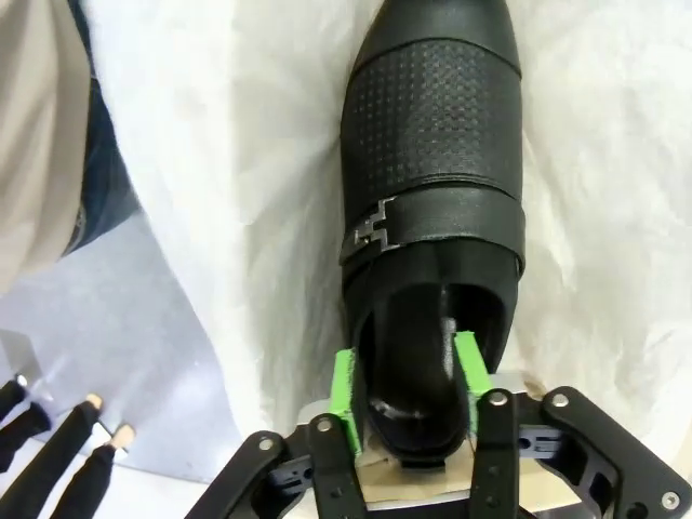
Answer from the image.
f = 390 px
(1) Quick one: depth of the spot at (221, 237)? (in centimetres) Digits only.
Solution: 13.0
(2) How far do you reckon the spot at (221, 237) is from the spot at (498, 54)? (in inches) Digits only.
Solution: 5.4
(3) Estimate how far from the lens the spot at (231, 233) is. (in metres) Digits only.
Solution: 0.128
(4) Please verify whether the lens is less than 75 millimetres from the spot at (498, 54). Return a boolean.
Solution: false
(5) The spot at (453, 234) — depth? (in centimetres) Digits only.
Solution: 13.6
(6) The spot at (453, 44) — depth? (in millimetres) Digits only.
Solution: 138
